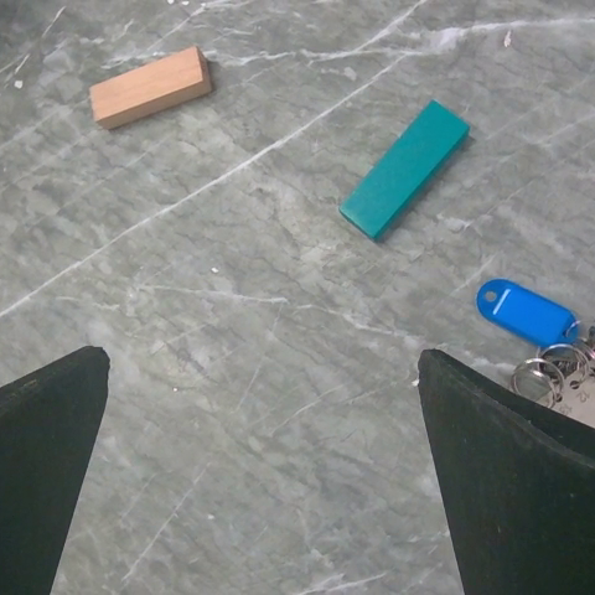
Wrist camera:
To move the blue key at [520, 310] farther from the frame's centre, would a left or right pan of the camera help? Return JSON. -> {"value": "left"}
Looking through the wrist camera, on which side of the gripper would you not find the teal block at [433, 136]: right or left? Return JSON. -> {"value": "left"}
